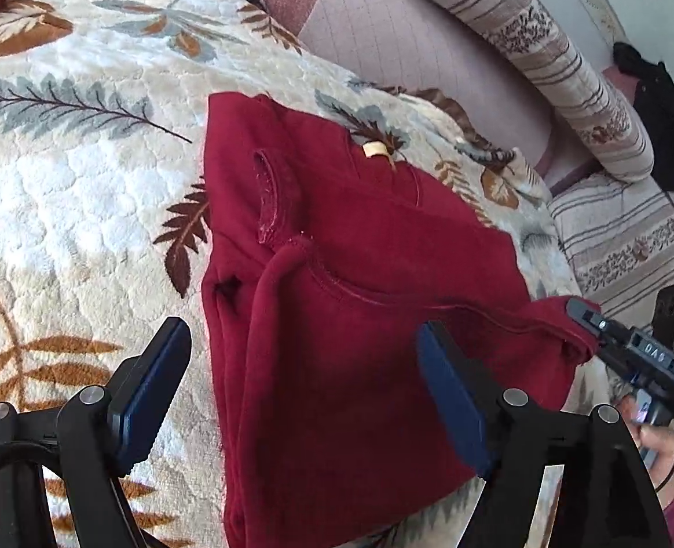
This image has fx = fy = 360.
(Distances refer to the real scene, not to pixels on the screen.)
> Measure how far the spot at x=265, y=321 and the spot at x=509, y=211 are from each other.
Approximately 57.6 cm.
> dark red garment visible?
Yes
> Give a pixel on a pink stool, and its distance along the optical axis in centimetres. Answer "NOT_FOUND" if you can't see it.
NOT_FOUND
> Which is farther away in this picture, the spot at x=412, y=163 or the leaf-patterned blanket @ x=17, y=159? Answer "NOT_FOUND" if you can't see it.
The spot at x=412, y=163, I'd say.
